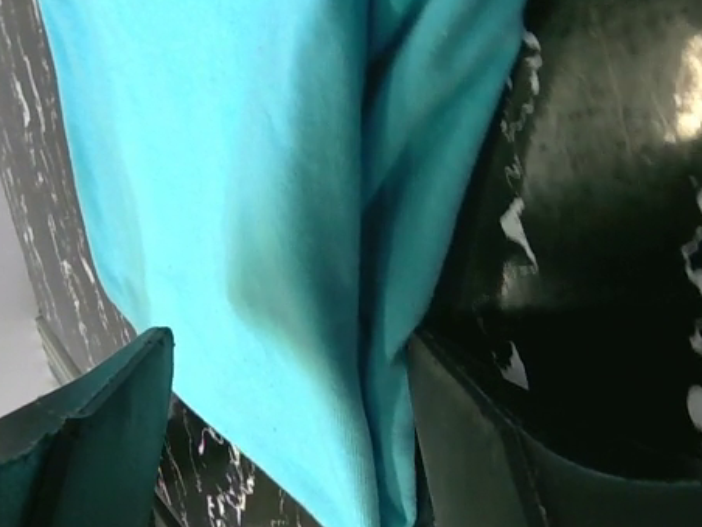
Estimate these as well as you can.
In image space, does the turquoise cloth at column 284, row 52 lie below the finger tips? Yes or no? No
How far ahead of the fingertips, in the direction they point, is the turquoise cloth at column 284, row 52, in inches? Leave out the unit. 0.5
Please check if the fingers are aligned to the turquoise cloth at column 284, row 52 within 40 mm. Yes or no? No
